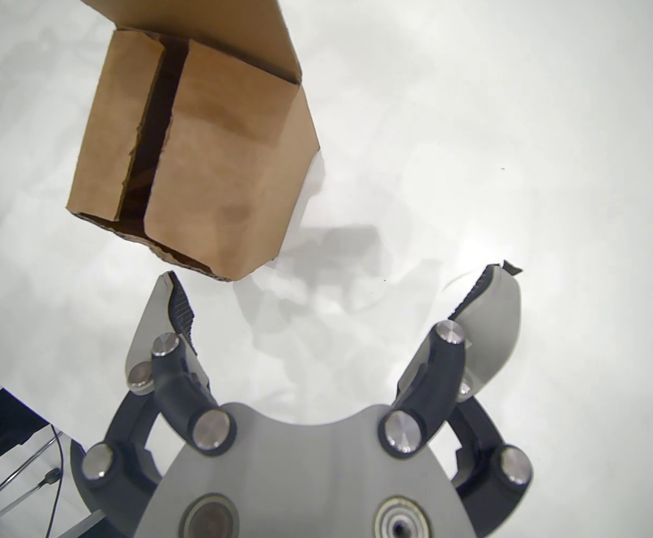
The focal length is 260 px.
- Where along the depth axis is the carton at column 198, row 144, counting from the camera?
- It's roughly 9 cm from the lens.
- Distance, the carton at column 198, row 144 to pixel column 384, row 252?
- Around 13 cm.
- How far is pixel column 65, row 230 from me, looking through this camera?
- I'd estimate 19 cm.
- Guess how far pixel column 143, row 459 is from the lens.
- Somewhere near 7 cm.
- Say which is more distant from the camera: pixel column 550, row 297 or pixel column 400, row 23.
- I think pixel column 550, row 297.
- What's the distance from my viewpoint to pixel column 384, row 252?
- It's about 18 cm away.
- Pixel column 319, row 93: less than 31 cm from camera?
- yes
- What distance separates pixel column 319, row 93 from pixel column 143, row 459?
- approx 20 cm
